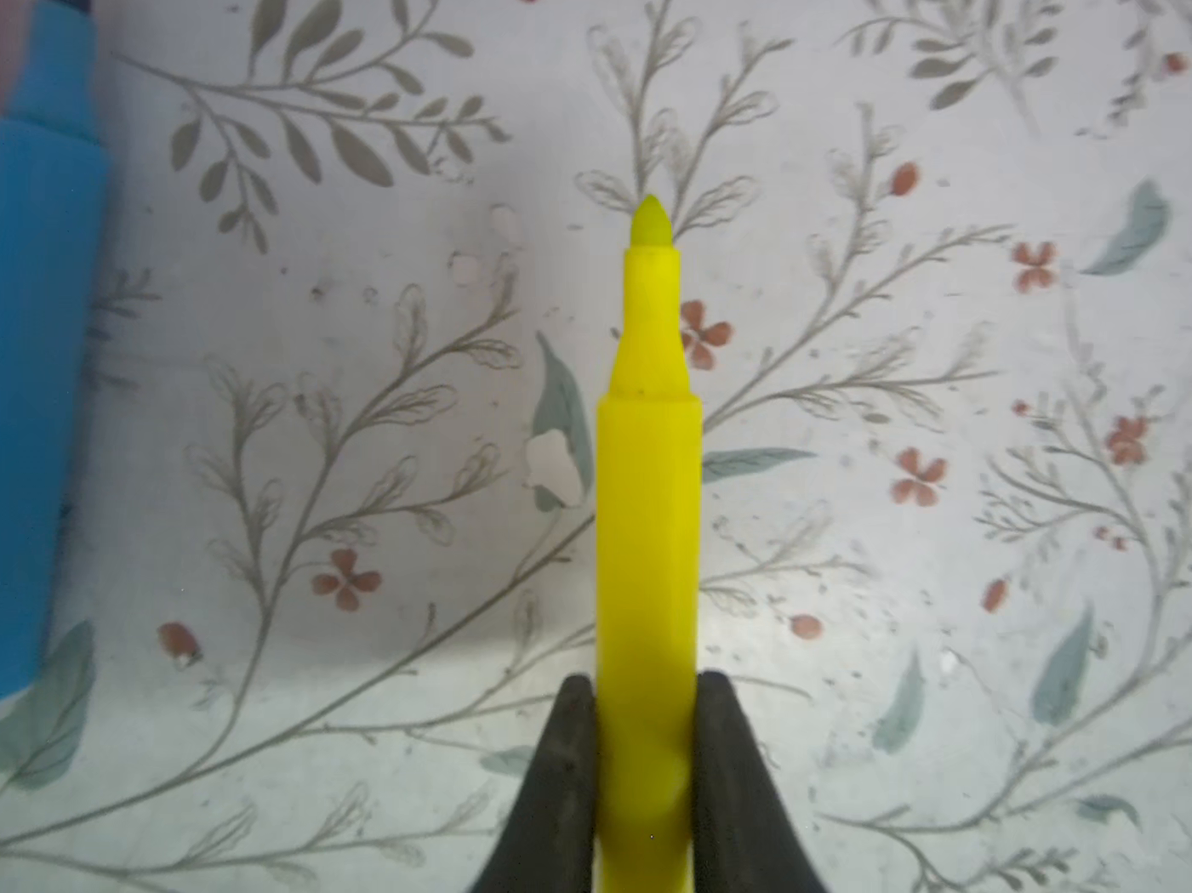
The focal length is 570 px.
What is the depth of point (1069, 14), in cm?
13.2
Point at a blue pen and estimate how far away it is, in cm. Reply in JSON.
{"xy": [43, 162], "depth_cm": 9.3}
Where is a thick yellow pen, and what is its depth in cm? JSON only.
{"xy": [661, 612], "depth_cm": 8.1}
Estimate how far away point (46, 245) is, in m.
0.095
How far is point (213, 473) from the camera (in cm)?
11.2
